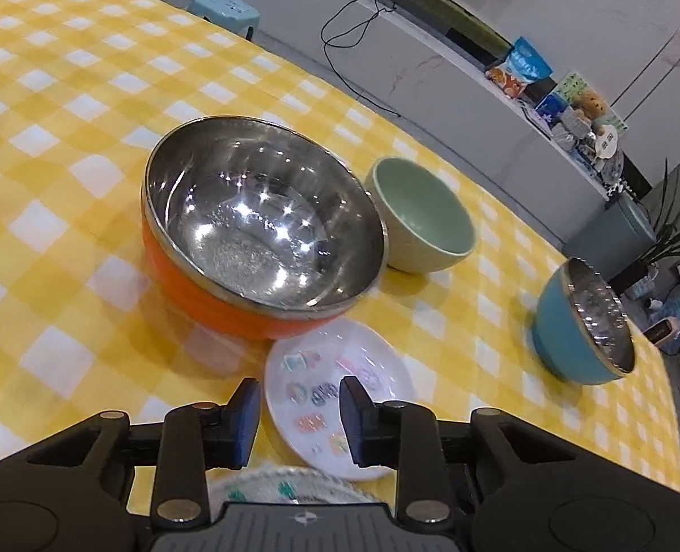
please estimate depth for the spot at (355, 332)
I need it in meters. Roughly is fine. about 0.26 m
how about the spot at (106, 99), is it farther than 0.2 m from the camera yes
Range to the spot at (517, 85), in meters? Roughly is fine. about 1.52 m
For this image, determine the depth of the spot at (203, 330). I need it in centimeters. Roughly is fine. about 22 cm
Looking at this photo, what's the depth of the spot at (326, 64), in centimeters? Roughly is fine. about 149 cm
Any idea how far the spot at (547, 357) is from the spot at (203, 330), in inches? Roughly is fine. about 12 in
